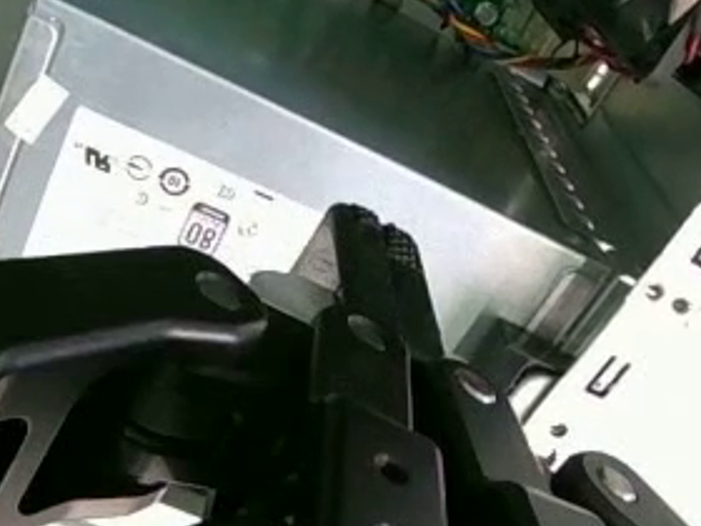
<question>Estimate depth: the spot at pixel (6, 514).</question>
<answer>0.095 m</answer>
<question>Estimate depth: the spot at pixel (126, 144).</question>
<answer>0.212 m</answer>
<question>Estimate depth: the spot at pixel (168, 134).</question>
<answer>0.212 m</answer>
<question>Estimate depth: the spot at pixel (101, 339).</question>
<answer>0.097 m</answer>
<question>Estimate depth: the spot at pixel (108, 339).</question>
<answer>0.098 m</answer>
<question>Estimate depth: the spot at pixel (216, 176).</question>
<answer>0.217 m</answer>
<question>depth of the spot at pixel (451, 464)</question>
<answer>0.111 m</answer>
